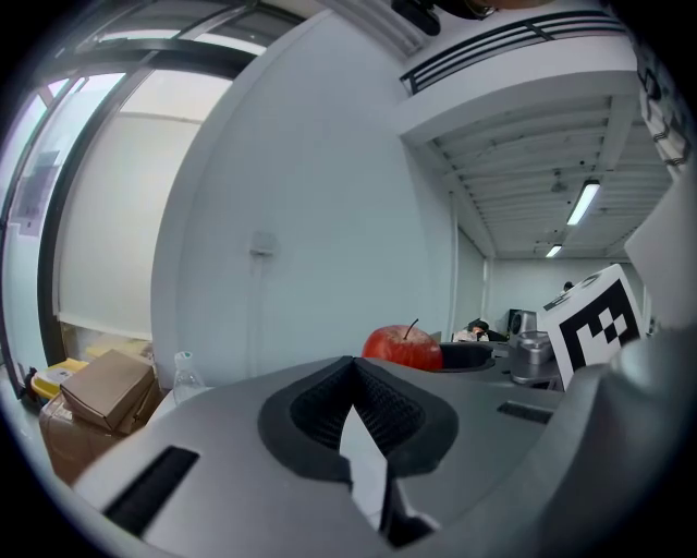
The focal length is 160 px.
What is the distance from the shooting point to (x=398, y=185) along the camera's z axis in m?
1.049

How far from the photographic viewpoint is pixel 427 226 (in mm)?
1320

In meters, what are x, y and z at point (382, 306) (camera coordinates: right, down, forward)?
(0.193, 0.177, 0.960)

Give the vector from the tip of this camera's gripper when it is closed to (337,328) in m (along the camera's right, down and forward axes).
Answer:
(-0.071, 0.192, 0.651)

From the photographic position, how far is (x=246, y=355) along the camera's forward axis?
0.516 meters

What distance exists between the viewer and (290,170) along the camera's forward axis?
0.593m

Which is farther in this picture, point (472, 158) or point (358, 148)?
point (472, 158)

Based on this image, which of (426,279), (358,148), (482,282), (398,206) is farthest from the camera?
(482,282)

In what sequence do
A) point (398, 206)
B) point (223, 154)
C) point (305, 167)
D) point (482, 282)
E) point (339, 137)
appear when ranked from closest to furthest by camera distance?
point (223, 154) → point (305, 167) → point (339, 137) → point (398, 206) → point (482, 282)

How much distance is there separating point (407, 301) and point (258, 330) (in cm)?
95.0

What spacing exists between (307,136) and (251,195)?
0.415m

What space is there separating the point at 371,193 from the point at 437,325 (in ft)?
4.481

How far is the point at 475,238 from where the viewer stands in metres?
3.007

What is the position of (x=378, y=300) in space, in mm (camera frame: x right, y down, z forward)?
(162, 133, 933)

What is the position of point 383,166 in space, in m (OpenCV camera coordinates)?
(0.221, -0.733, 0.954)

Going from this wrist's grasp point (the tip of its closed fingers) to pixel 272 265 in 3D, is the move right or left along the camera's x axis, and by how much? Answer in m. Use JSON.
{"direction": "left", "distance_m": 0.297}

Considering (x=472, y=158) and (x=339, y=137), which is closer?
(x=339, y=137)

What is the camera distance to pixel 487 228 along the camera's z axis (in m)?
2.965

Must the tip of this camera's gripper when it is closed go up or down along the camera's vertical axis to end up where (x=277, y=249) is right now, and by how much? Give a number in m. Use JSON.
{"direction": "up", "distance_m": 0.160}

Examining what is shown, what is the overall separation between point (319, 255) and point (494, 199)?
9.653 feet

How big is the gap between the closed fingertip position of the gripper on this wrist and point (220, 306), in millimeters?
574

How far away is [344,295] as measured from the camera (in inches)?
30.89

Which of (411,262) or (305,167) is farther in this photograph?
(411,262)

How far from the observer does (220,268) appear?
0.467 m

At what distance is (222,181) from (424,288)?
1.418 m

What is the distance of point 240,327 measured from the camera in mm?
506

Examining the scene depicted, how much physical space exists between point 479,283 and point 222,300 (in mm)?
5030
